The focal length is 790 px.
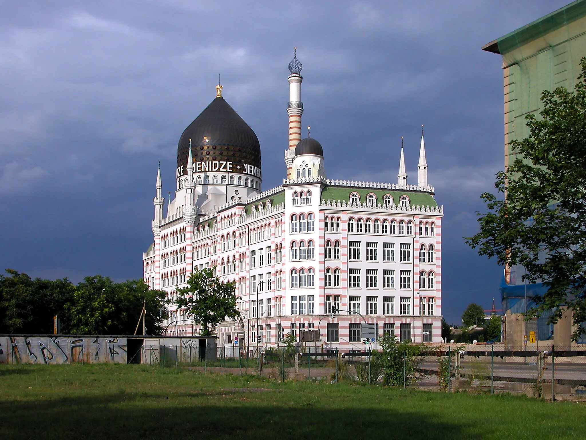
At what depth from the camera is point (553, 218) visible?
3155 cm

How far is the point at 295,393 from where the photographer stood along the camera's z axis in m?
31.4

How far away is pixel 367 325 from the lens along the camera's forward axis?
43.8m

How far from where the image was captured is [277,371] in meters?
46.5

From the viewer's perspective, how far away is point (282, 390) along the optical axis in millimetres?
33094

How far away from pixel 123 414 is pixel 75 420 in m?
1.56

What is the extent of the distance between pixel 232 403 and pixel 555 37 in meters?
52.1

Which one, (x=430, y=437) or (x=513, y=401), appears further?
(x=513, y=401)

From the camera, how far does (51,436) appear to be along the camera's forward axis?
1917cm

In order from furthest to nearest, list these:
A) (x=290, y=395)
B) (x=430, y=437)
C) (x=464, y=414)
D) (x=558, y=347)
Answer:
1. (x=558, y=347)
2. (x=290, y=395)
3. (x=464, y=414)
4. (x=430, y=437)

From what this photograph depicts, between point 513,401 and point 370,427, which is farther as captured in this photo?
point 513,401

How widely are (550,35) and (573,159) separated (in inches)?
1566

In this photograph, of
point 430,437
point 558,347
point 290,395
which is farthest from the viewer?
point 558,347

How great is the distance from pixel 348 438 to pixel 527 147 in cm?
1786

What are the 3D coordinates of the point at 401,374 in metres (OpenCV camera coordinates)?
(4.88, 6.93, 35.47)

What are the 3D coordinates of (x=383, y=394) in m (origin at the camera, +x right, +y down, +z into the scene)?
(3.52, 6.77, 30.64)

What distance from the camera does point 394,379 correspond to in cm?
3553

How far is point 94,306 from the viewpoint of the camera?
79.7 meters

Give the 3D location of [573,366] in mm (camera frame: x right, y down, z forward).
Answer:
(18439, 9638, 51938)

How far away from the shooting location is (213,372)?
48.6 metres

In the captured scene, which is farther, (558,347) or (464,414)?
(558,347)

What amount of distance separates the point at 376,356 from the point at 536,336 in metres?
35.2

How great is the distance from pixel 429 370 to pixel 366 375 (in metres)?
3.00
